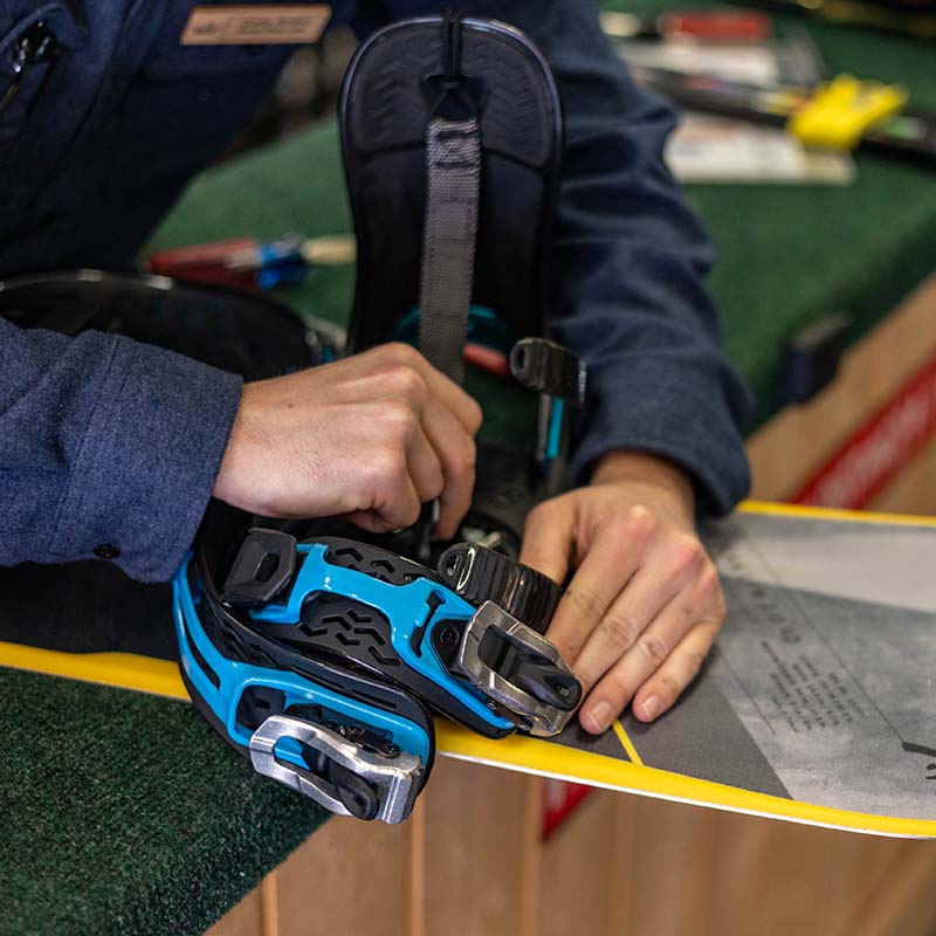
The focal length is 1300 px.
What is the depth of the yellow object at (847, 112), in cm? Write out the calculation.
Edges: (802, 145), (882, 83)
Real size ≈ 10.2 cm
Size in the image = √((882 − 802)² + (145 − 83)²) = 101 px
Distance = focal length × real size ÷ size in the image = 1300 × 10.2 ÷ 101 = 131.3 cm
